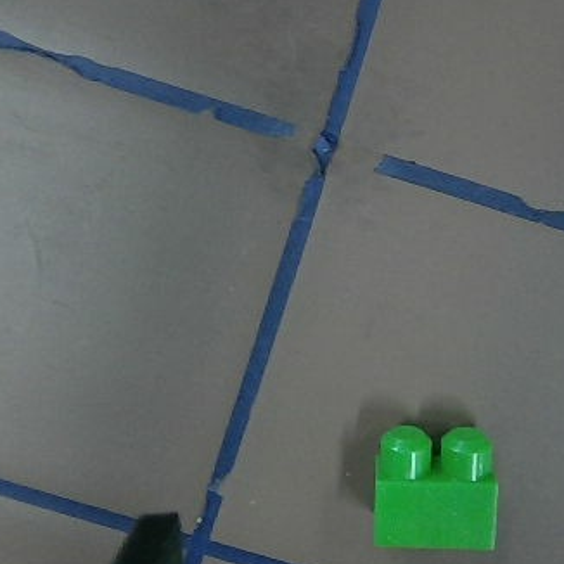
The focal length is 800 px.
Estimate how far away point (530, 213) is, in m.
0.410
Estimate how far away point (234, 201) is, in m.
0.412
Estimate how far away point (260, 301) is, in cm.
42.4
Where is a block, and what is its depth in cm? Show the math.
Location: (435, 500)
Edge pixels: (375, 486), (496, 489)
Size in the image = √((496 - 375)² + (489 - 486)²) = 121 px
Real size ≈ 6.2 cm
Depth = focal length · real size / size in the image = 800 · 6.2 / 121 = 41.0 cm
